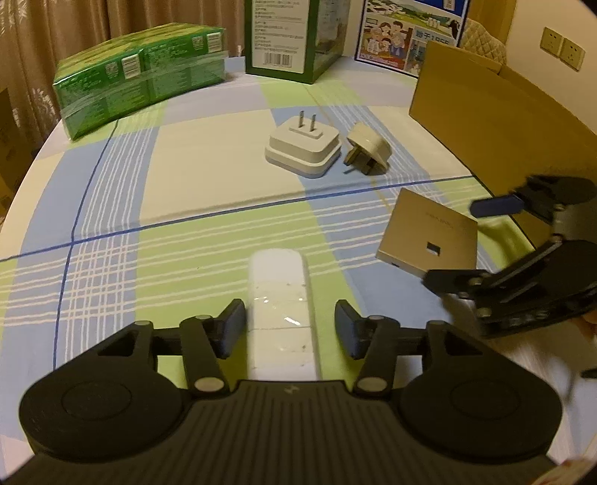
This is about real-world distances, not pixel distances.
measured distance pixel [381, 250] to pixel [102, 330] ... 0.21 m
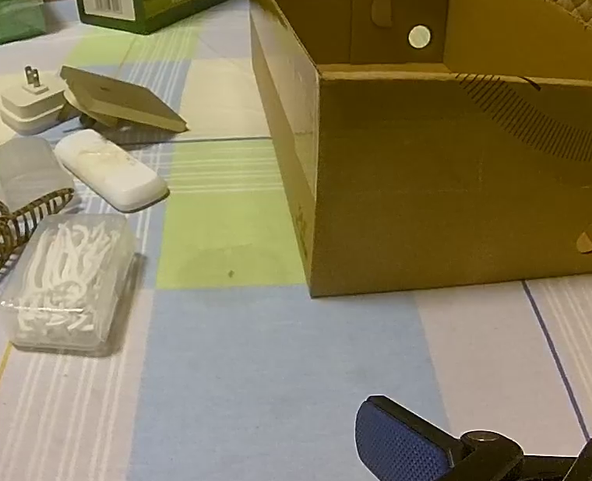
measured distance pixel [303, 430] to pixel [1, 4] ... 0.63 m
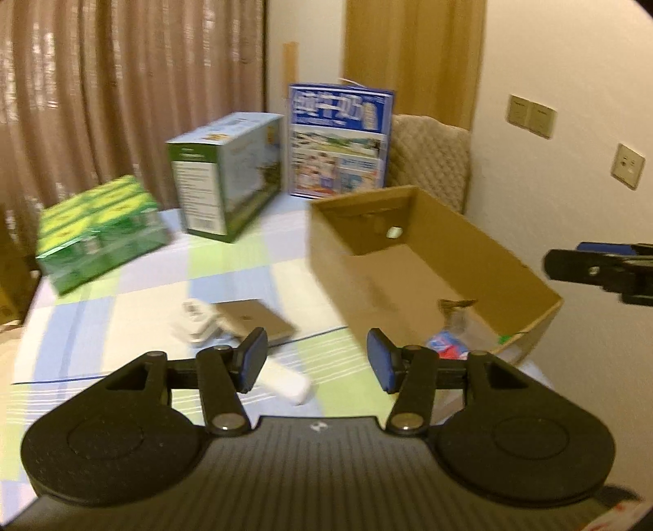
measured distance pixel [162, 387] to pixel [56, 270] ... 0.55 m
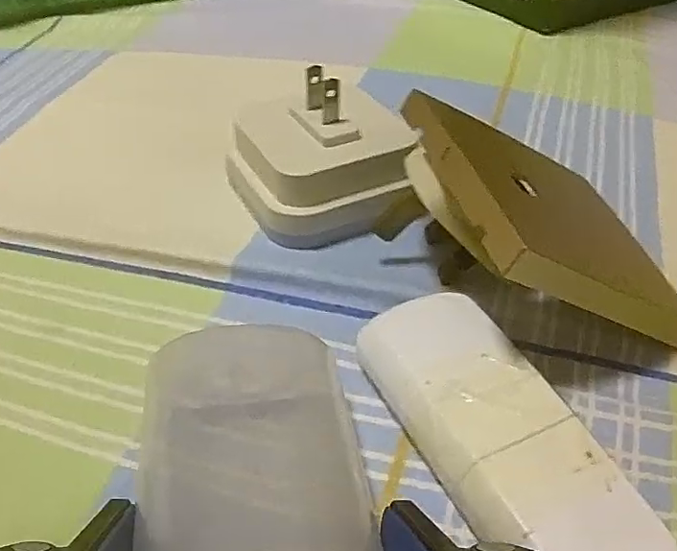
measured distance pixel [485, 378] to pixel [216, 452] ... 0.08 m
